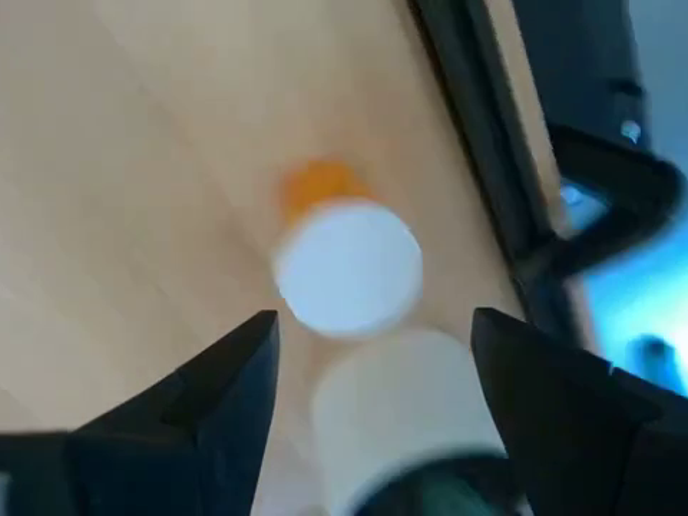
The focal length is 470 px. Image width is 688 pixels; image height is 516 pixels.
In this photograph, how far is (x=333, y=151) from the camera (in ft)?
0.64

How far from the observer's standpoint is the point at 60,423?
0.23 m

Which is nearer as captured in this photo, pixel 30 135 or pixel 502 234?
pixel 30 135

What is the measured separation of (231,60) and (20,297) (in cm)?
13.8

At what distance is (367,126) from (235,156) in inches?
2.20

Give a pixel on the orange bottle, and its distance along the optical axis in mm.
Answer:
[346,258], 142 mm

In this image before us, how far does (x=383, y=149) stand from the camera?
0.650 ft

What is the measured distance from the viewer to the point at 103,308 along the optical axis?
0.681 feet

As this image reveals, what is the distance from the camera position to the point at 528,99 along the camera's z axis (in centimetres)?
18.8

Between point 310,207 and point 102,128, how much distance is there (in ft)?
0.28

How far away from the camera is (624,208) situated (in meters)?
0.20

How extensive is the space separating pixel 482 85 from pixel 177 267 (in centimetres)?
14.8

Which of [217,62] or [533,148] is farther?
[533,148]

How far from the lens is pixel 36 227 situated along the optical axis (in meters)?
0.19

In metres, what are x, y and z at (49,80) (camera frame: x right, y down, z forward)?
(-0.108, -0.065, 0.164)

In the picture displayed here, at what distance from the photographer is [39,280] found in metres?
0.20

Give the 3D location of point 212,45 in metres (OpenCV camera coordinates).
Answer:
(-0.049, -0.079, 0.169)

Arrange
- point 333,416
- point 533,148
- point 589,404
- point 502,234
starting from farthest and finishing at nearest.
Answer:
1. point 333,416
2. point 502,234
3. point 533,148
4. point 589,404
